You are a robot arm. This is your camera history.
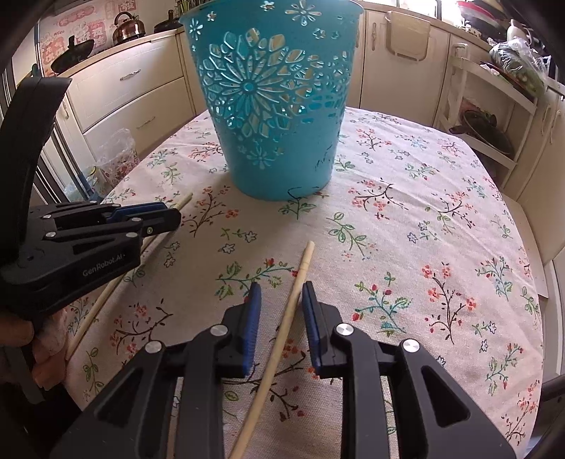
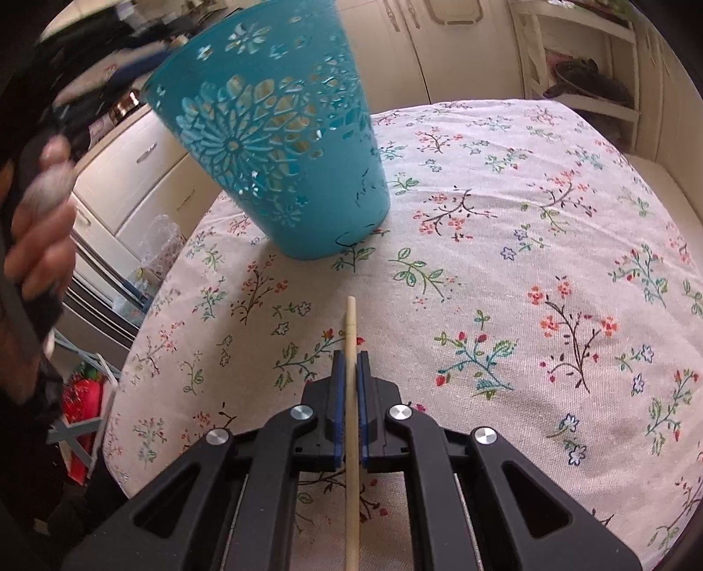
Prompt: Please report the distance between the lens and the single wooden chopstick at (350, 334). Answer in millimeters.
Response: Roughly 133 mm

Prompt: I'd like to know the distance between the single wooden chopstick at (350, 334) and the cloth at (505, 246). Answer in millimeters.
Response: Roughly 102 mm

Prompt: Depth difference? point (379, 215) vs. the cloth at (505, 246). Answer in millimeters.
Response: Roughly 43 mm

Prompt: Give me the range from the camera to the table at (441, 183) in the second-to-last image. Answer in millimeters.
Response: Roughly 192 mm

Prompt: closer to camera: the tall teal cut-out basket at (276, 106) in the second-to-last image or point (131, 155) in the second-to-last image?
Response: The tall teal cut-out basket at (276, 106) in the second-to-last image

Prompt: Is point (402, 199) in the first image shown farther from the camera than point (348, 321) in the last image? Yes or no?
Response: Yes

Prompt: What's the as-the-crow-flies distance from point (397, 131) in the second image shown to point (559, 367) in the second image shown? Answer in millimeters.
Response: Roughly 282 mm

